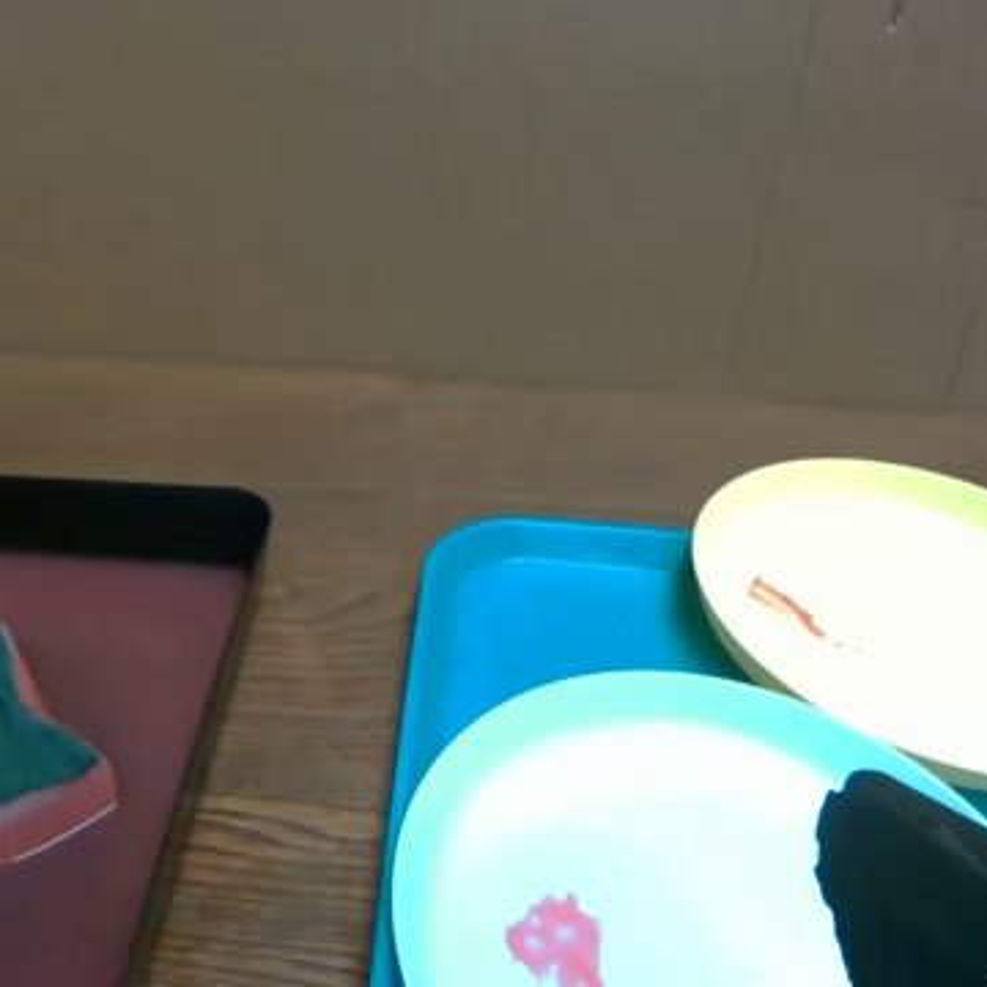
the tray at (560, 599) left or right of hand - Right
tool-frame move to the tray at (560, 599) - Right by 0.073 m / down by 0.142 m / forward by 0.264 m
